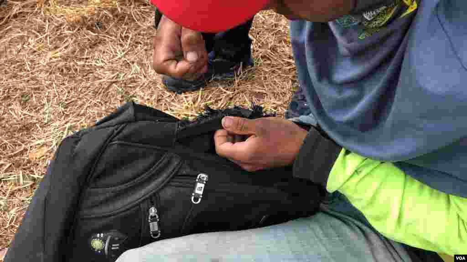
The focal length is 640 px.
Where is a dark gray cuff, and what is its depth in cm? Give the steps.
Pixel: (315, 158)
Endpoints: (308, 179), (323, 136)
Span in the image = sqrt((323 - 308)^2 + (179 - 136)^2) = 46 px
Actual span ≈ 6.6 cm
Distance = focal length * actual span / span in the image = 640 * 6.6 / 46 = 91.8 cm
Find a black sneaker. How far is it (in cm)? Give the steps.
Pixel: (211, 74)
Endpoints: (166, 87), (251, 59)
Span in the image = sqrt((251 - 166)^2 + (87 - 59)^2) = 89 px
Actual span ≈ 19.1 cm
Distance = focal length * actual span / span in the image = 640 * 19.1 / 89 = 137.3 cm
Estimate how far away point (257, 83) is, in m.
1.37
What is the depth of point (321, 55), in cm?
91.2
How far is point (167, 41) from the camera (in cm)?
106.8
